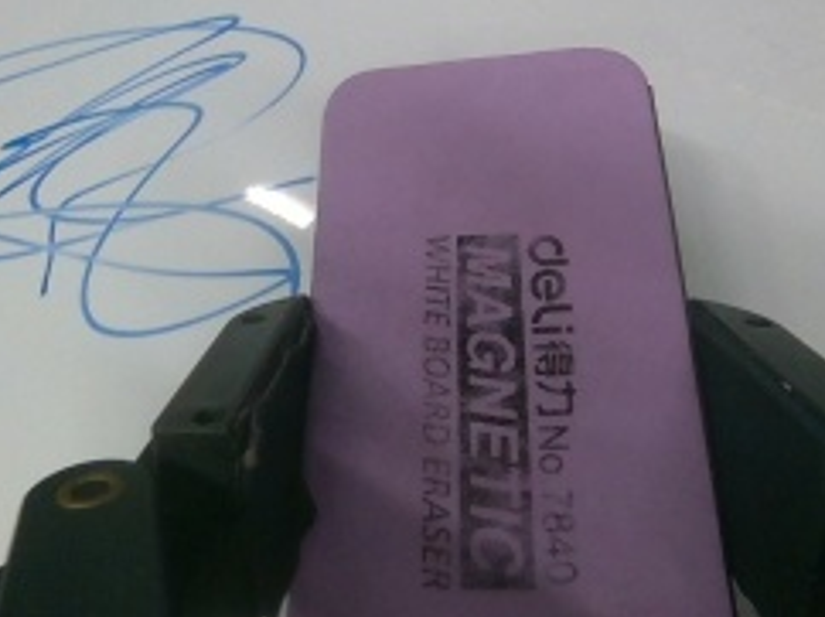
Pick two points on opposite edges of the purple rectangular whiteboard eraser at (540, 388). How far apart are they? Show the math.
Physical size ≈ 4.2 cm
Edges: (315, 388), (693, 388)
Size in pixels = 693 − 315 = 378 px
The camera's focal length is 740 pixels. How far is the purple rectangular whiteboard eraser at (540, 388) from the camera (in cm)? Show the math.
Distance = focal length × physical size / size in pixels = 740 × 4.2 / 378 = 8.2 cm
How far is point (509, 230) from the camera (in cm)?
8.7
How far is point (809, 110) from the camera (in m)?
0.138
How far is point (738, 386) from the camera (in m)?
0.076
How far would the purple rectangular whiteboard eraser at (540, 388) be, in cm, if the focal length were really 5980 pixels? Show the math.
Distance = focal length × physical size / size in pixels = 5980 × 4.2 / 378 = 66.4 cm
